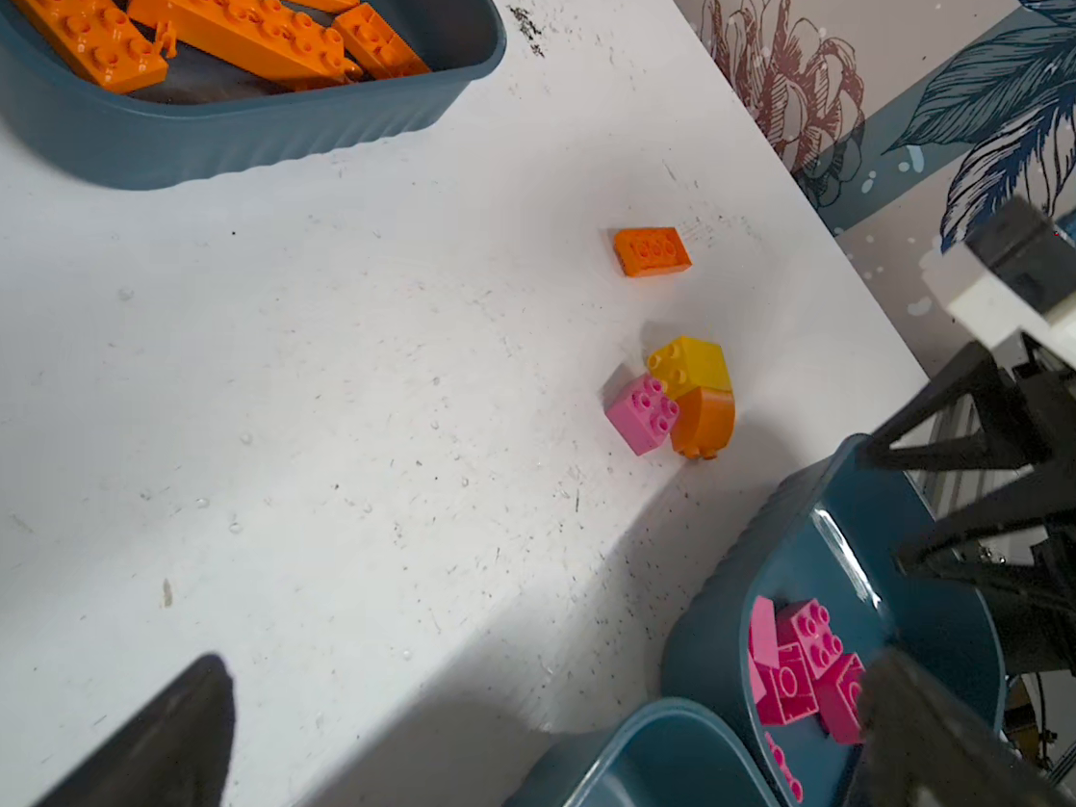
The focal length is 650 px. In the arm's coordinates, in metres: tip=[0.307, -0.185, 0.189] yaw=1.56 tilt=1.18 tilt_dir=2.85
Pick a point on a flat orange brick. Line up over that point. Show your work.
Flat orange brick: at (652, 250)
Going straight down, the gripper lands at: (235, 758)
Gap right in the picture ≈ 0.205 m
Gap up in the picture ≈ 0.289 m
Picture right, in the arm's axes = (cos(yaw), sin(yaw)) = (cos(1.56), sin(1.56)) = (0.011, 1.000)
Picture up, in the arm's axes = (-sin(yaw), cos(yaw)) = (-1.000, 0.011)
Move = gap right · picture right + gap up · picture up = 0.205 · (0.011, 1.000) + 0.289 · (-1.000, 0.011) = (-0.287, 0.208) m
Target = tip + move = (0.307, -0.185) + (-0.287, 0.208) = (0.020, 0.023) m
Length of the move = √((-0.287)² + 0.208²) = 0.354 m
Lined up before the move (within 0.02 m)? 0.354 ≥ 0.02, so no
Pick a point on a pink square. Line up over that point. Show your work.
Pink square: at (641, 411)
Going straight down, the gripper lands at: (235, 758)
Gap right in the picture ≈ 0.176 m
Gap up in the picture ≈ 0.160 m
Picture right, in the arm's axes = (cos(yaw), sin(yaw)) = (cos(1.56), sin(1.56)) = (0.011, 1.000)
Picture up, in the arm's axes = (-sin(yaw), cos(yaw)) = (-1.000, 0.011)
Move = gap right · picture right + gap up · picture up = 0.176 · (0.011, 1.000) + 0.160 · (-1.000, 0.011) = (-0.158, 0.178) m
Target = tip + move = (0.307, -0.185) + (-0.158, 0.178) = (0.149, -0.007) m
Length of the move = √((-0.158)² + 0.178²) = 0.238 m
Lined up before the move (within 0.02 m)? 0.238 ≥ 0.02, so no
